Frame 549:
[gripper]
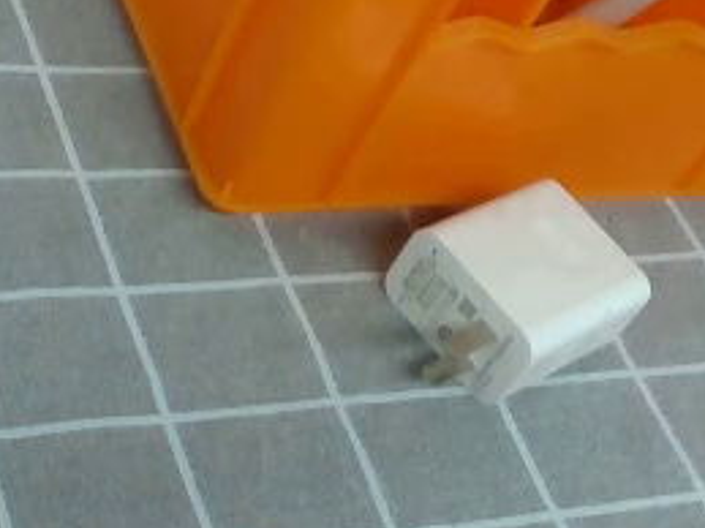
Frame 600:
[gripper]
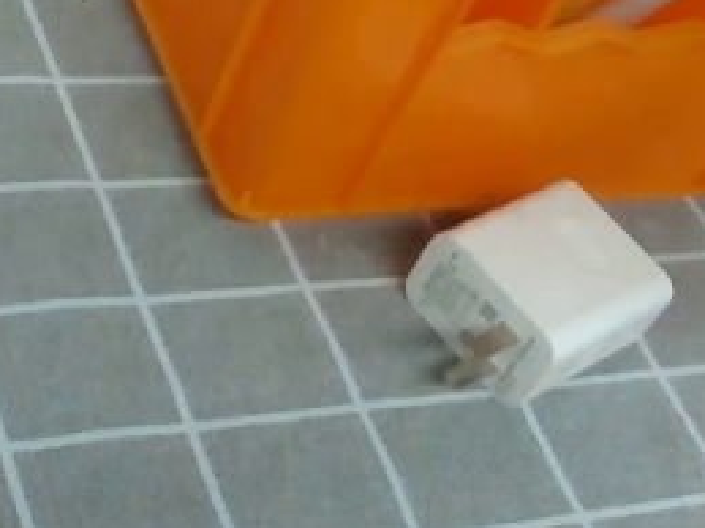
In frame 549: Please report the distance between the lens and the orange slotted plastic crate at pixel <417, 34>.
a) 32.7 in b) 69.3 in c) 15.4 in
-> c) 15.4 in
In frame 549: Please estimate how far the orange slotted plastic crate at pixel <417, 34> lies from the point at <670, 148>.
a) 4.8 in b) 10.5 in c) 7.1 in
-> a) 4.8 in
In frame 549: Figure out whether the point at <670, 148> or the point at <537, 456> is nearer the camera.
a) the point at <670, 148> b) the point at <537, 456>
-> b) the point at <537, 456>
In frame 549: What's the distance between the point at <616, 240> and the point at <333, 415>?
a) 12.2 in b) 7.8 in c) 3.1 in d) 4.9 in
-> d) 4.9 in
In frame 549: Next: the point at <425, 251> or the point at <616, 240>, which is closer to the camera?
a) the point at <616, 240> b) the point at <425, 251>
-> b) the point at <425, 251>
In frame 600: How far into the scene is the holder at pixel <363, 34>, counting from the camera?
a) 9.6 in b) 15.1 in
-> b) 15.1 in
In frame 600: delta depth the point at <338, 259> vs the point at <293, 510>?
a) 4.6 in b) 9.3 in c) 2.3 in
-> c) 2.3 in
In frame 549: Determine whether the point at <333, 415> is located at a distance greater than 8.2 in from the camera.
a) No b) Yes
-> b) Yes
